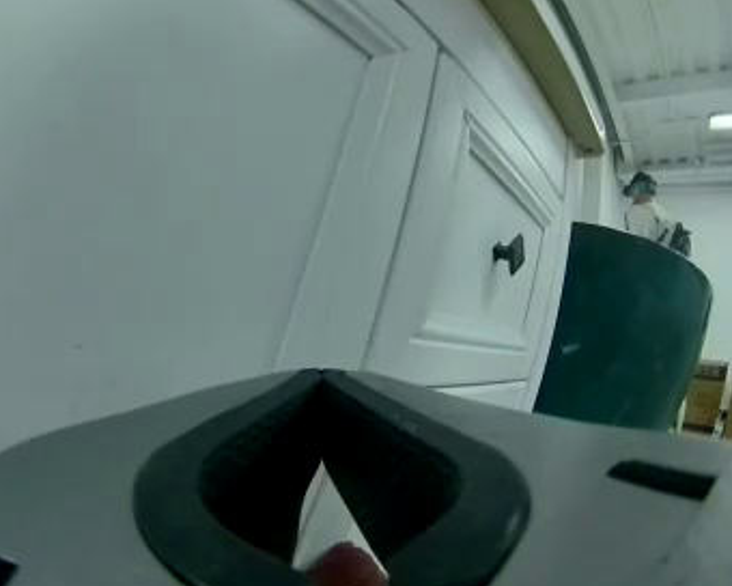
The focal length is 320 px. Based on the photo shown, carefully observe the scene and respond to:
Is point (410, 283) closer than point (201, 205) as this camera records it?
No

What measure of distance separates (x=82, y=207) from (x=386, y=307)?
15.1 centimetres

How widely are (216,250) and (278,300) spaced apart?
3.7 cm

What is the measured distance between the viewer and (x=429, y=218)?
19.6cm

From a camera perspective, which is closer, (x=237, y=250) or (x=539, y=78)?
(x=237, y=250)

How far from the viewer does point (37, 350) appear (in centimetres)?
7.8

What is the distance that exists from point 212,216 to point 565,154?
451 millimetres

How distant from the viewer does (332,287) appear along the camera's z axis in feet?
0.510

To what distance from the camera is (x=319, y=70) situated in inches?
5.09

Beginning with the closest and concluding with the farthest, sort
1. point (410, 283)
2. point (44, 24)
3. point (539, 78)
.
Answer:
1. point (44, 24)
2. point (410, 283)
3. point (539, 78)

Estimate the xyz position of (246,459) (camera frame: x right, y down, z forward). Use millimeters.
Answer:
(-28, 43, 78)

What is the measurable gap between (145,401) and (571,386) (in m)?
0.647

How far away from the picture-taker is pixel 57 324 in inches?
3.21

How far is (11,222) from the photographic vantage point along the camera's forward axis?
6.5cm

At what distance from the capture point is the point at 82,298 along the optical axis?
86mm

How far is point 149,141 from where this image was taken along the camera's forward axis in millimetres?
89

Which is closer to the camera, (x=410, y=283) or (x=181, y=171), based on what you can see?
(x=181, y=171)

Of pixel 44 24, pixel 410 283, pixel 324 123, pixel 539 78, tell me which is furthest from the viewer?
pixel 539 78

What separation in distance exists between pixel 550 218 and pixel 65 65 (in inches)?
16.94

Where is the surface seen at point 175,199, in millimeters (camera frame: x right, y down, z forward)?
(-69, -32, 101)

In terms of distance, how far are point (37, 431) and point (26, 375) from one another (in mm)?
23

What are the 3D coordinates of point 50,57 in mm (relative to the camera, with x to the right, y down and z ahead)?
(-102, -72, 56)

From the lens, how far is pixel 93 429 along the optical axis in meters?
0.063
